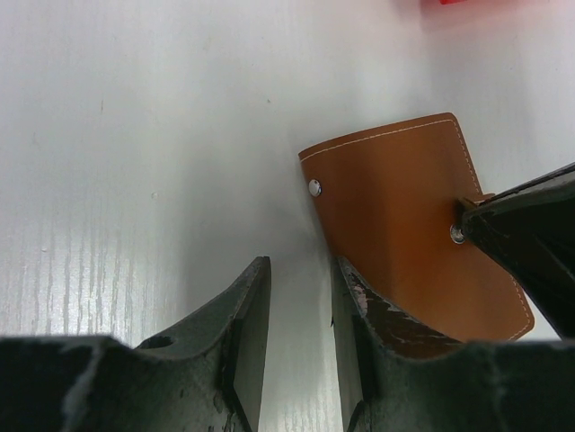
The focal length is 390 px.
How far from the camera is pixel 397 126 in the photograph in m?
0.166

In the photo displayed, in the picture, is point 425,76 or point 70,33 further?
point 425,76

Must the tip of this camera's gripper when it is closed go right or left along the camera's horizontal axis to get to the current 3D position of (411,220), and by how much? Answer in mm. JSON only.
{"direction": "right", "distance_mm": 47}

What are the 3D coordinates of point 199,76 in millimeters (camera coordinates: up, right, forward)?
(55, -35, 157)

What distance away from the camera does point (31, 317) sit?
0.133 metres

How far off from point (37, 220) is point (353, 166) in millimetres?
117

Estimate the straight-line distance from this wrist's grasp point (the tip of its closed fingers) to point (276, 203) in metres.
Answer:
0.027

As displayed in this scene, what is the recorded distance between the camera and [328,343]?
0.512 ft

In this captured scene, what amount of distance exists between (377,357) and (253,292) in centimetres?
4.9

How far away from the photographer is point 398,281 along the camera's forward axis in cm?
15.6

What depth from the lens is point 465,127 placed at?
0.187 metres

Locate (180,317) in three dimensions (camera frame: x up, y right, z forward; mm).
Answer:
(-37, -39, 144)

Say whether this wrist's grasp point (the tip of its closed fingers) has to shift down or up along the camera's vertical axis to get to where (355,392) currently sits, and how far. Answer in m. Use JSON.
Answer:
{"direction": "down", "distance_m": 0.019}

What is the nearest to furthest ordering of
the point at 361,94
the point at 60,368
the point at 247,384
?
the point at 60,368 → the point at 247,384 → the point at 361,94

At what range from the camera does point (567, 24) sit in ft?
0.702

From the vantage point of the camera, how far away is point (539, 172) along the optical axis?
0.195 meters

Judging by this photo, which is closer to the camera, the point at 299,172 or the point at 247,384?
the point at 247,384

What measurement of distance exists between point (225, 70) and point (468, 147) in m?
0.119

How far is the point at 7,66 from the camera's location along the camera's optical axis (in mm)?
140

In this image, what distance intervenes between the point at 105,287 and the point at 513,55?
0.224 m

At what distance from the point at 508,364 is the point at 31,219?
14.9cm

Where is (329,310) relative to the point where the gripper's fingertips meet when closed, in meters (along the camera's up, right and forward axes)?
(-0.019, 0.012, 0.009)

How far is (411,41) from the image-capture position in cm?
18.5

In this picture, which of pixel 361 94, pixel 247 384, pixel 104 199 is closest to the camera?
pixel 247 384

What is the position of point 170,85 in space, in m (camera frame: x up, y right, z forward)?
(0.051, -0.045, 0.153)

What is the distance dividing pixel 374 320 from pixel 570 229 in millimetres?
65

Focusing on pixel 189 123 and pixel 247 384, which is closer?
pixel 247 384
